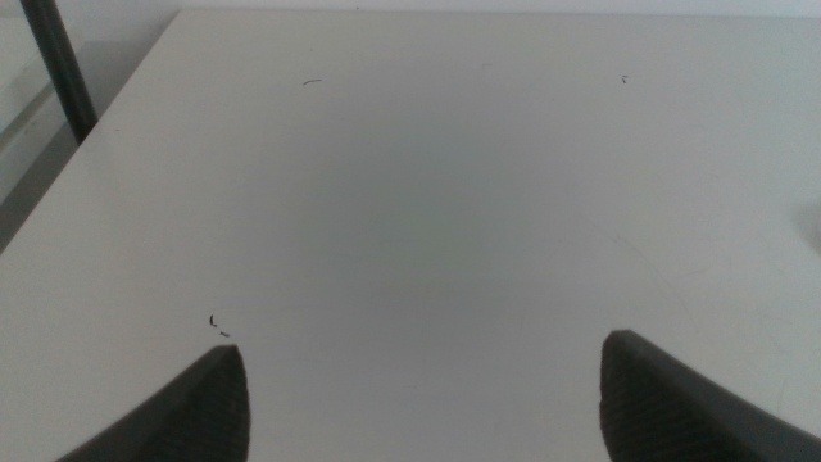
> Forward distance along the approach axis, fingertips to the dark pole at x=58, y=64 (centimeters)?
The approach depth from the fingertips to the dark pole at x=58, y=64 is about 29.6 cm.
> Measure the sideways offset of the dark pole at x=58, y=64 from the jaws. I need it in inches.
The side-to-side move that centers the gripper on the dark pole at x=58, y=64 is 9.1 in to the left.
